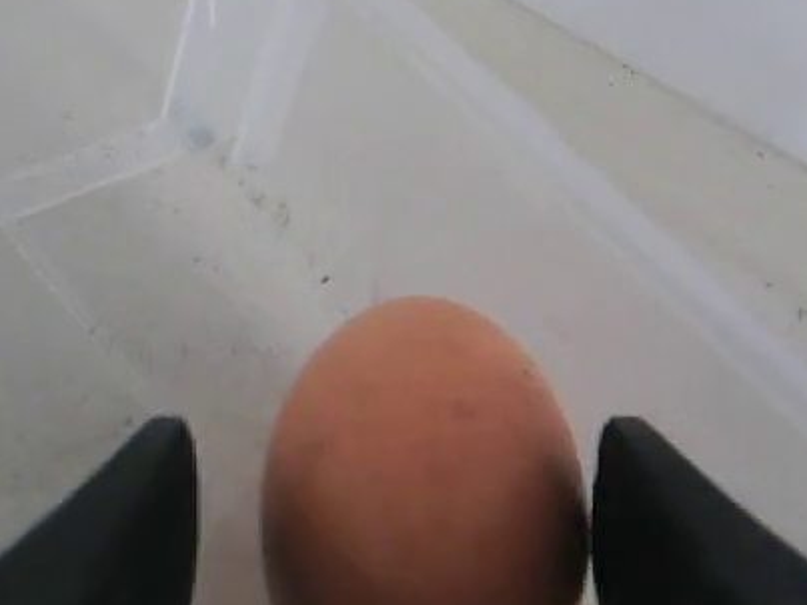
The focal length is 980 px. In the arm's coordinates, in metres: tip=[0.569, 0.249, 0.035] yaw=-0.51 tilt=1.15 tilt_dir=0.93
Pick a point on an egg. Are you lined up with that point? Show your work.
Egg: pixel (425, 543)
Going straight down, the gripper lands at: (407, 482)
Error right in the image ≈ 0.000 m
Error up in the image ≈ -0.009 m
Image right, in the arm's axes = (cos(yaw), sin(yaw)) = (cos(-0.51), sin(-0.51)) = (0.873, -0.488)
Image up, in the arm's axes = (-sin(yaw), cos(yaw)) = (0.488, 0.873)
Move = error right × image right + error up × image up = 0.000 × (0.873, -0.488) + (-0.009) × (0.488, 0.873) = (-0.004, -0.008) m
Goal = tip + move = (0.569, 0.249) + (-0.004, -0.008) = (0.565, 0.241) m
Distance to move = √((-0.004)² + (-0.008)²) = 0.009 m
Lined up (within 0.02 m)? 0.009 < 0.02, so yes
